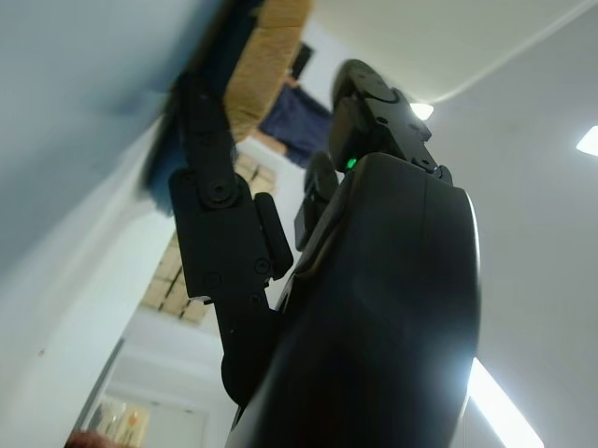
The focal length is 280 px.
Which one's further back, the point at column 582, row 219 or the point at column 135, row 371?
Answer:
point at column 135, row 371
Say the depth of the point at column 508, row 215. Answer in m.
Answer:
2.33
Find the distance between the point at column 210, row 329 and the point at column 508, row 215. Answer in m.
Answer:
3.45
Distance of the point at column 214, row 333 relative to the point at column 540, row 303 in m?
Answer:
3.32
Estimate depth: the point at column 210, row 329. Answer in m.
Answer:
3.63
